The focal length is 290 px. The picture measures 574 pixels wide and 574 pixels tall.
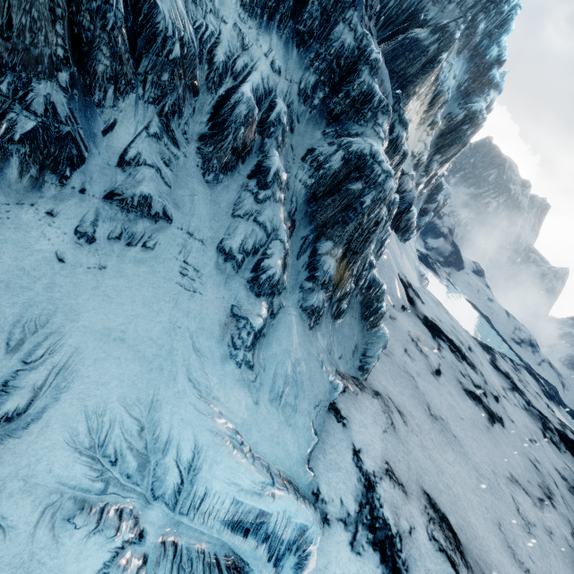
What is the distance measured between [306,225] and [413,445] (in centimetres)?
488

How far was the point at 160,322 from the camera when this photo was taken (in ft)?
8.81

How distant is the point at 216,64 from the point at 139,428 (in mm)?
3890

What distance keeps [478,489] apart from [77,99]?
958cm

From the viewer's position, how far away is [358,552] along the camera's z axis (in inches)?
133

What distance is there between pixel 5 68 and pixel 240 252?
7.67 feet

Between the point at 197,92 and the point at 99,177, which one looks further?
the point at 197,92

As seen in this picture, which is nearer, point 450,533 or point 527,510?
point 450,533

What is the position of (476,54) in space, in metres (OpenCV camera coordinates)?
(11.29, -13.85, 17.08)

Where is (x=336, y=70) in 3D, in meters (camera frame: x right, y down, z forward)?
(0.82, -3.57, 4.73)

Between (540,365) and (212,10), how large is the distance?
174 feet

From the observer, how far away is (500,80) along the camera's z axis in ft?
65.8

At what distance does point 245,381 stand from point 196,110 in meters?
3.15

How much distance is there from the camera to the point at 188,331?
2852 millimetres

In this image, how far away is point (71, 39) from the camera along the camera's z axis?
7.25ft

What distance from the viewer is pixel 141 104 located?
9.17 feet

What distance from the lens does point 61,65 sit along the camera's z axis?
2211 mm

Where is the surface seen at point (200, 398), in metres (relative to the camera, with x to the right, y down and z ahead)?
(-0.81, 1.05, 2.69)

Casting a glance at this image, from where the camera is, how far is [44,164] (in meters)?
2.30

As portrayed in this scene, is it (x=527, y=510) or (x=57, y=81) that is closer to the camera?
(x=57, y=81)

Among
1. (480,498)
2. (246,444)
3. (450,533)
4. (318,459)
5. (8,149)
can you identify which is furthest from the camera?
(480,498)

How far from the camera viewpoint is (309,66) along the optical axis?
4613 millimetres

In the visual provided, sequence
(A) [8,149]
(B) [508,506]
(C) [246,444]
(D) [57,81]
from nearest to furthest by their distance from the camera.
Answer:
(A) [8,149] → (D) [57,81] → (C) [246,444] → (B) [508,506]
